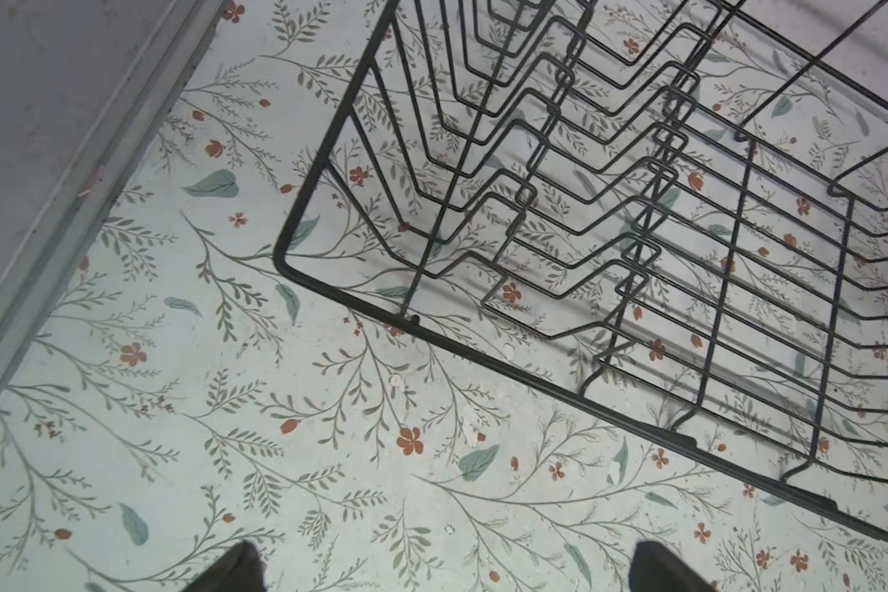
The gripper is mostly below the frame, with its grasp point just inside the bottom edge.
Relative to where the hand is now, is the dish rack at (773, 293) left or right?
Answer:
right
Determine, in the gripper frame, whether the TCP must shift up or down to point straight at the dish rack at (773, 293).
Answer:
down
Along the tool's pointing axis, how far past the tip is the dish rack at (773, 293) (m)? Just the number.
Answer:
0.265
